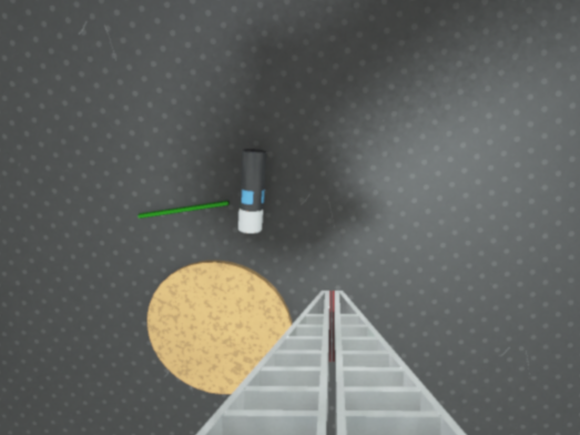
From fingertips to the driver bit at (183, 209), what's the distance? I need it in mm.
137
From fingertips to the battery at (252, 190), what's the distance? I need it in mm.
101
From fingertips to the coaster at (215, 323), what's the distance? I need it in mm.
142
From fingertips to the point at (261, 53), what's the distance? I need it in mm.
151
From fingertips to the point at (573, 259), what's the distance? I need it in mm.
173
